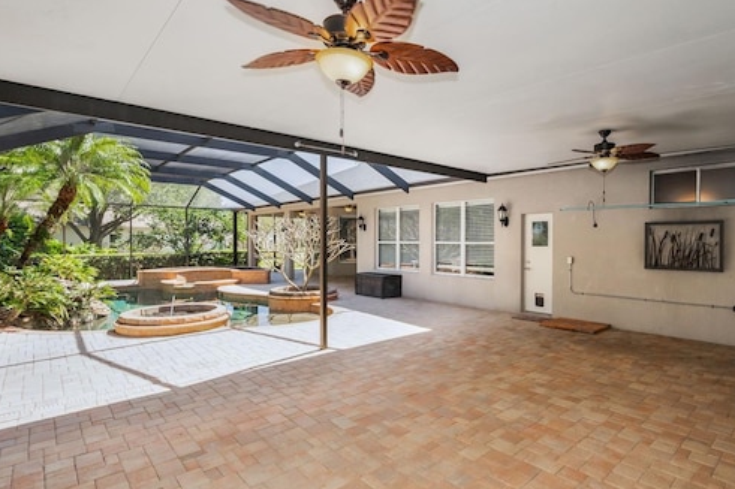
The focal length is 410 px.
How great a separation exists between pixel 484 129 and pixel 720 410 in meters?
3.83

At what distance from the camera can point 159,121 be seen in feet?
15.1

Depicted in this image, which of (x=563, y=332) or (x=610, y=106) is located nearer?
(x=610, y=106)

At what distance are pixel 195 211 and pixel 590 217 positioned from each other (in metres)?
16.1

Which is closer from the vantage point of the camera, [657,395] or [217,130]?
[657,395]

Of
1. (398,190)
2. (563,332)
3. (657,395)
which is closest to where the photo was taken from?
(657,395)

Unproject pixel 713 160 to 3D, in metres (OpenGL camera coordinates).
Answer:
(5.17, 1.25, -5.64)

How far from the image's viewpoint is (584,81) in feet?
11.3

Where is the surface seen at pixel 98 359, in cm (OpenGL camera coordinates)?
(-326, -142, -529)

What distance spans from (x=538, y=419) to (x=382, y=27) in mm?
3167

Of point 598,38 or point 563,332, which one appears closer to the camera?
point 598,38

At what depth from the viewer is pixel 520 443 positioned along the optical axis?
2.91 metres

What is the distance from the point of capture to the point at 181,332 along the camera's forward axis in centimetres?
656

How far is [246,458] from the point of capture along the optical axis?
9.49 feet

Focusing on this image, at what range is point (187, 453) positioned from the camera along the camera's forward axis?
2.99m

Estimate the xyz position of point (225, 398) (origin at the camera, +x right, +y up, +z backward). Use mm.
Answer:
(-1336, -1482, -4001)

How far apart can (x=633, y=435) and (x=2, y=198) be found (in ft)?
38.2

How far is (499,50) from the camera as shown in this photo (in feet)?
9.78

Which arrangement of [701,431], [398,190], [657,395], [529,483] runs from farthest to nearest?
[398,190], [657,395], [701,431], [529,483]

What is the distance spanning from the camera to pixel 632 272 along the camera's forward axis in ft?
21.0

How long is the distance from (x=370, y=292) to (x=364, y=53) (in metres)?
8.70

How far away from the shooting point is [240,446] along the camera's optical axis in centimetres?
307

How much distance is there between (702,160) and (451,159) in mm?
3816
